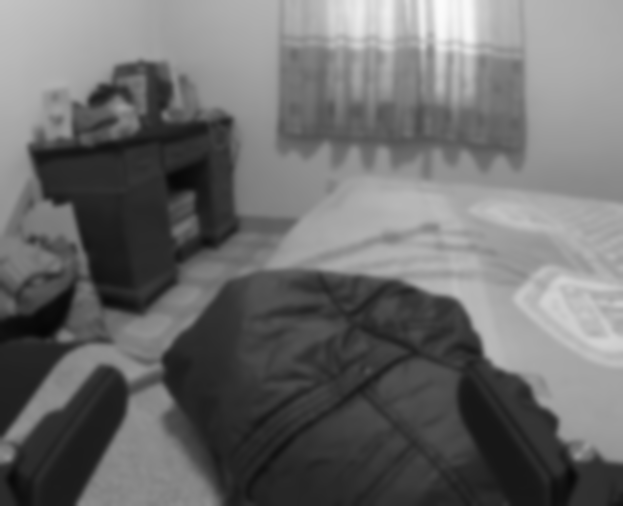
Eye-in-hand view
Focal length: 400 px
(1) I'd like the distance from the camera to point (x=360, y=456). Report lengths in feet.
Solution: 0.7 ft
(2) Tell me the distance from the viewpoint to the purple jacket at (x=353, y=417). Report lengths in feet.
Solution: 0.7 ft
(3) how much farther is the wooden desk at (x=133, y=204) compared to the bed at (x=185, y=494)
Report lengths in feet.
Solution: 4.0 ft
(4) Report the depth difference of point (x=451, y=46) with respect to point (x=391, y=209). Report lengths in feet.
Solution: 2.7 ft
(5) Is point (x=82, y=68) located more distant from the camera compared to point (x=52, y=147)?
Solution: Yes
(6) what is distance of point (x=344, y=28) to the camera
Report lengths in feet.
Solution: 6.4 ft
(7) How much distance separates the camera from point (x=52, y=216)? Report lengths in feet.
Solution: 4.7 ft
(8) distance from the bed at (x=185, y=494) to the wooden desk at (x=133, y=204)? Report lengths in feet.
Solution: 4.7 ft
